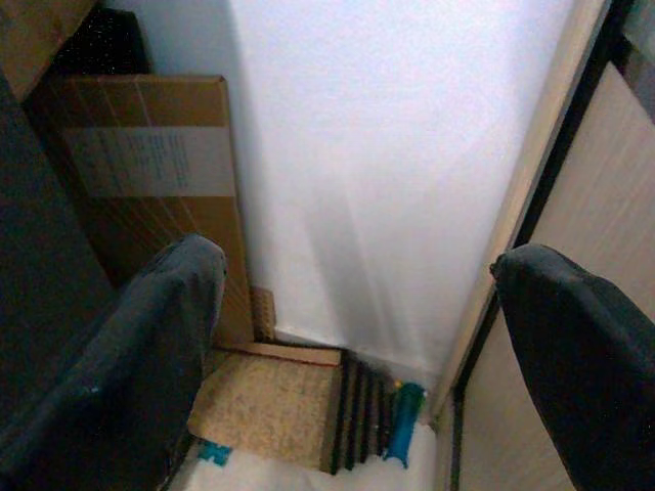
In this image, the depth of the spot at pixel (442,211) is roughly 606 millimetres.
The spot at pixel (437,347) has a depth from the camera of 790 millimetres.
The spot at pixel (611,426) appears at a camera distance of 63 millimetres.
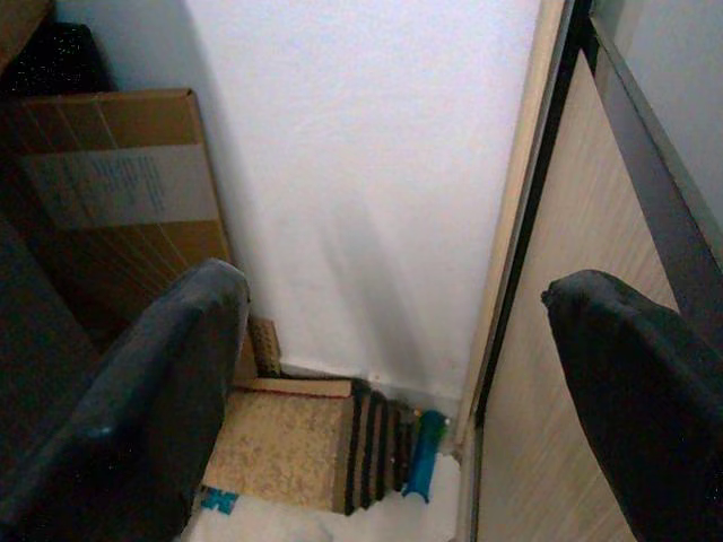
In this image, the depth of the spot at pixel (346,169) is roughly 603 millimetres.
The spot at pixel (608,329) has a depth from the camera of 77 millimetres.
The spot at pixel (288,471) appears at a camera distance of 756 millimetres.
